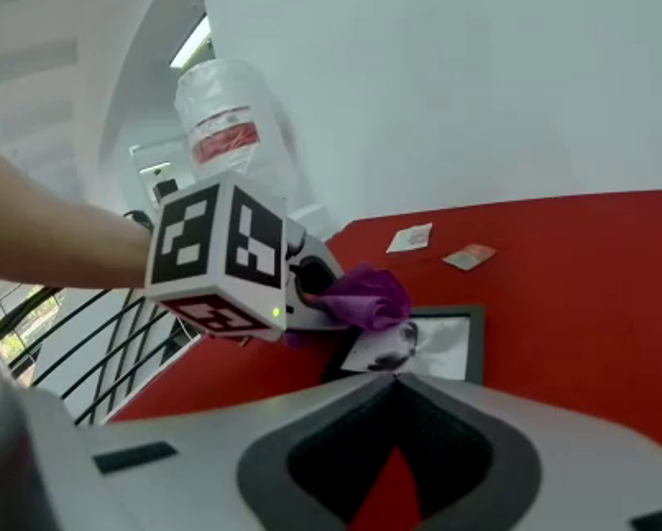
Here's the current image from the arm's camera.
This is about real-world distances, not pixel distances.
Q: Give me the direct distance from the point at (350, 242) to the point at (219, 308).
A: Estimated: 505 millimeters.
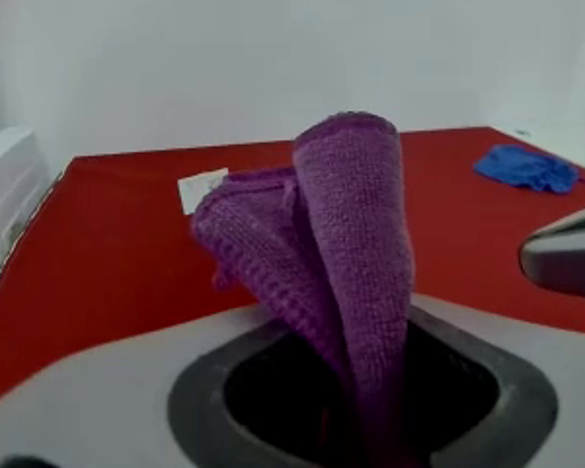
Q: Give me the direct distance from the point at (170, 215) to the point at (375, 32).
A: Estimated: 584 millimeters.
